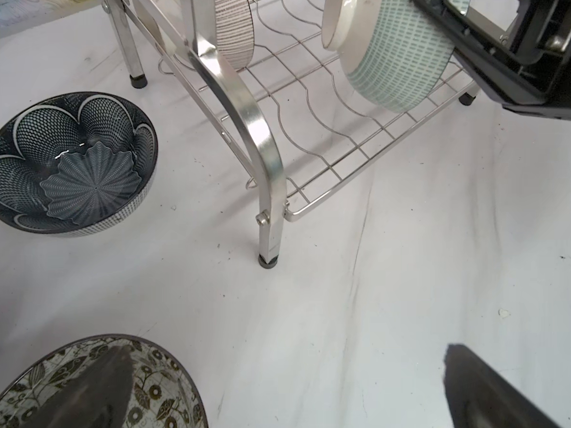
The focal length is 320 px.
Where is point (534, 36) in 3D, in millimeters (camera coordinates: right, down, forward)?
(120, -80, 147)

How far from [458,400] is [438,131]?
1.067ft

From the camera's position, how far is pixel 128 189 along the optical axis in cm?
27.2

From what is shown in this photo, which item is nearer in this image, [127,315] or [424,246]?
[127,315]

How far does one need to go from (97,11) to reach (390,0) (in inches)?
14.91

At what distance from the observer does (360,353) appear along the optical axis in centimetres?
25.8

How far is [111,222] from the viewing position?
22.7 centimetres

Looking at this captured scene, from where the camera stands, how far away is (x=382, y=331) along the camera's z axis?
0.873 ft

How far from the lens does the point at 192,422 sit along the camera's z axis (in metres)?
0.197

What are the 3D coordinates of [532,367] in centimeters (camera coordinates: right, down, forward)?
(19.8, 11.3, 26.9)

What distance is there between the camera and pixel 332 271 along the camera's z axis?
28.1 centimetres

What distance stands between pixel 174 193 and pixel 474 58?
0.246 m

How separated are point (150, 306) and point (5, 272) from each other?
0.113m

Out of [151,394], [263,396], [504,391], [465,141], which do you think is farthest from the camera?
[465,141]

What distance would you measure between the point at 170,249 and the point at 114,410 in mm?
191

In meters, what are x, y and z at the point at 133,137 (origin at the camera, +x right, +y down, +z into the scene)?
(-0.130, -0.062, 0.271)

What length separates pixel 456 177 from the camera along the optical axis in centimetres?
33.6

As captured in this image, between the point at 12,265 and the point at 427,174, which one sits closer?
the point at 12,265

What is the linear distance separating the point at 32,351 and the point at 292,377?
18.2 centimetres

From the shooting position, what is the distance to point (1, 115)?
0.305 metres

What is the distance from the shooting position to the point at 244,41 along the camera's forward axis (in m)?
0.240

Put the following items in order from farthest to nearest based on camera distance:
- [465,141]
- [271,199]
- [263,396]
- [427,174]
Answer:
[465,141], [427,174], [263,396], [271,199]

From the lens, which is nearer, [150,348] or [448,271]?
[150,348]
